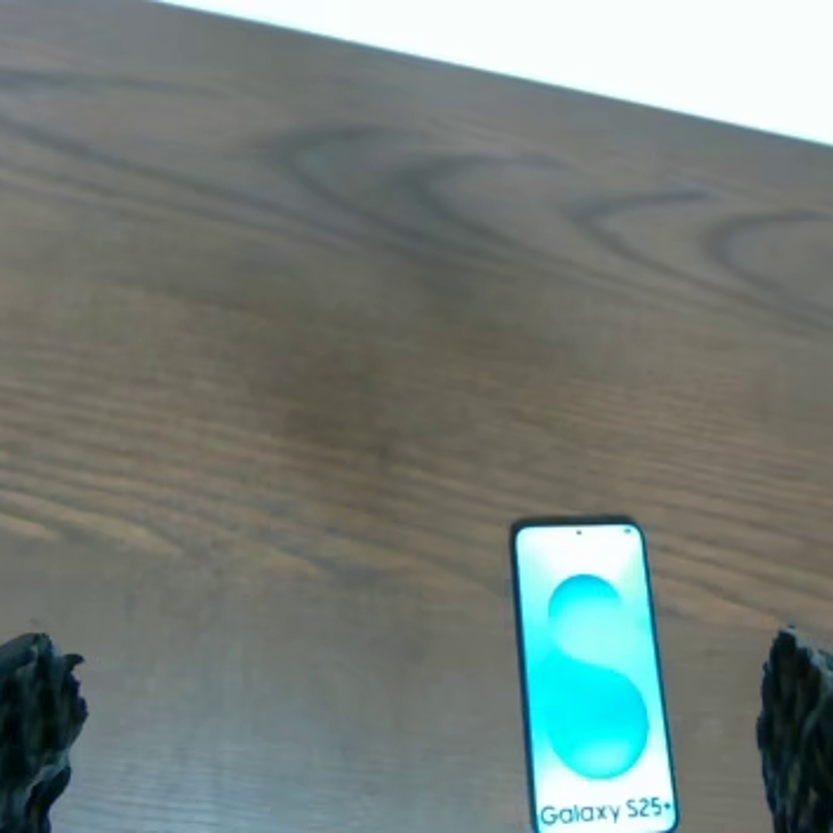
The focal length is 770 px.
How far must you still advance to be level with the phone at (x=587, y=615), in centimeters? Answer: Around 24.9 cm
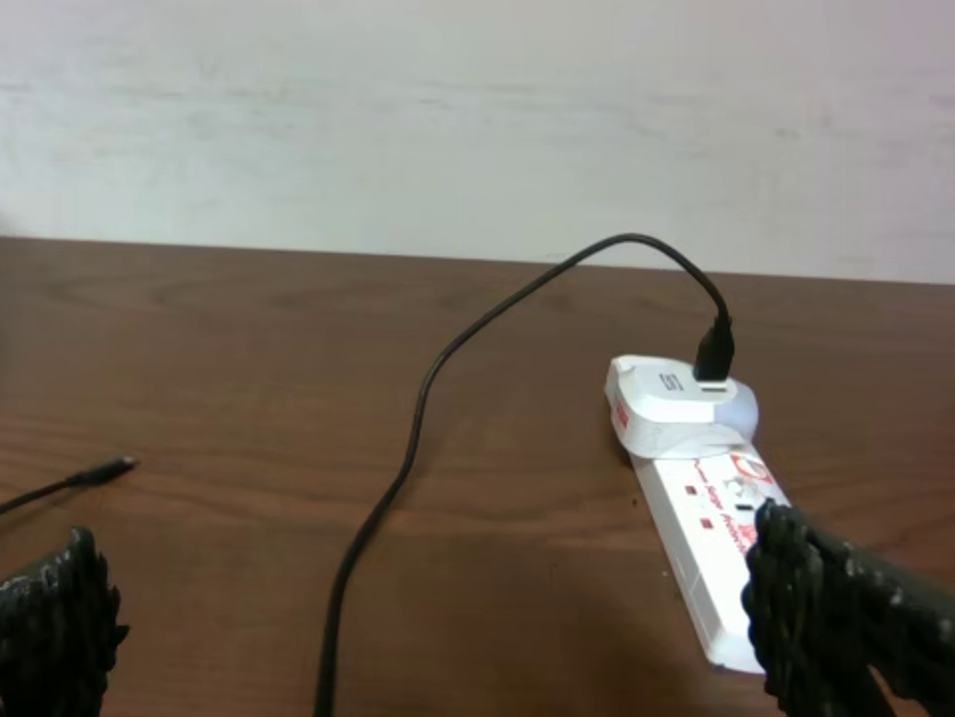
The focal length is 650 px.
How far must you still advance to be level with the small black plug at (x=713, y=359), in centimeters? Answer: Around 23.3 cm
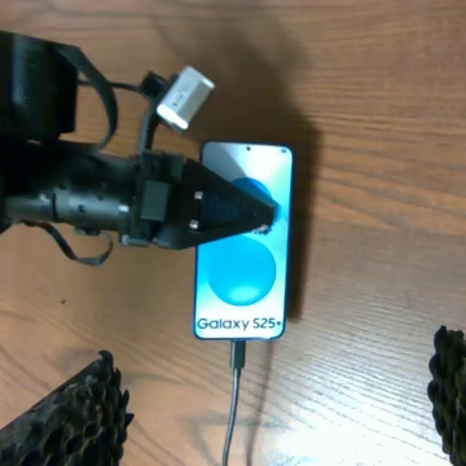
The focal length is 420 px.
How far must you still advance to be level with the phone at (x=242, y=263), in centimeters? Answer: Around 22.6 cm
